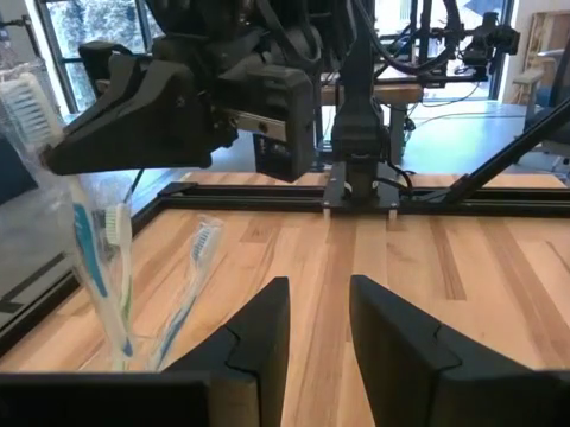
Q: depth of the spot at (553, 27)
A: 361.1 cm, roughly.
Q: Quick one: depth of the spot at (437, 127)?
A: Roughly 365.0 cm.
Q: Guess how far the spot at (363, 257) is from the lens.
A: Maybe 52.6 cm.
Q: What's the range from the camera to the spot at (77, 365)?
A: I'd say 39.0 cm.
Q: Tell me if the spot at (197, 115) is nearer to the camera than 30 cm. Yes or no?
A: yes
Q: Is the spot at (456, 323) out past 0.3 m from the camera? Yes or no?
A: yes
